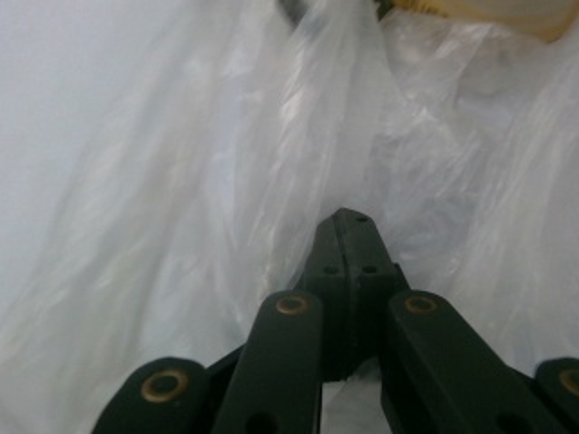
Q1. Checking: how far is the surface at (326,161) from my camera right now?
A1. 12.7 cm

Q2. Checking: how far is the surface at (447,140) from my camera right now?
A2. 12.0 cm

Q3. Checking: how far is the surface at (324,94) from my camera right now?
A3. 12.9 cm

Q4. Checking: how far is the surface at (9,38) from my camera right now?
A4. 15.3 cm

